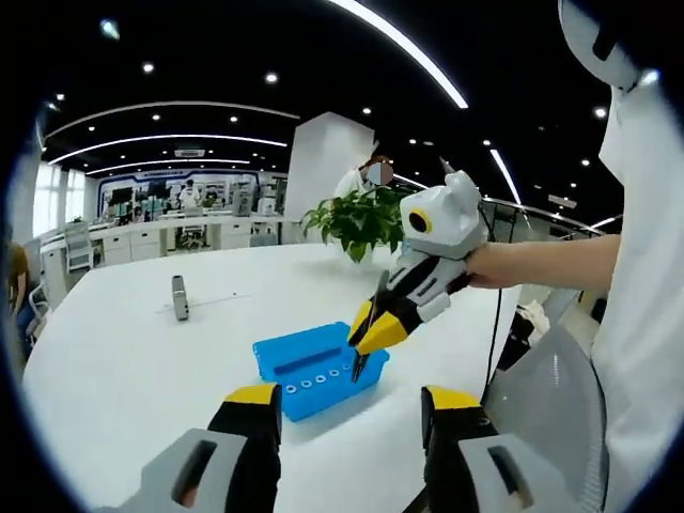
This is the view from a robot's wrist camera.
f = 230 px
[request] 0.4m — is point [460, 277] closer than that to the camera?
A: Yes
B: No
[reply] A
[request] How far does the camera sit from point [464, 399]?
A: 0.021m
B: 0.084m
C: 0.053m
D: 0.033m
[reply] B
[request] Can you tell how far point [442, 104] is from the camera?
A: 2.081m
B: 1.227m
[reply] A
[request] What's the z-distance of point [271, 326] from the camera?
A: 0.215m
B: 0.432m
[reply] B
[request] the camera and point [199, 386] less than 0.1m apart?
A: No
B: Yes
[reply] A
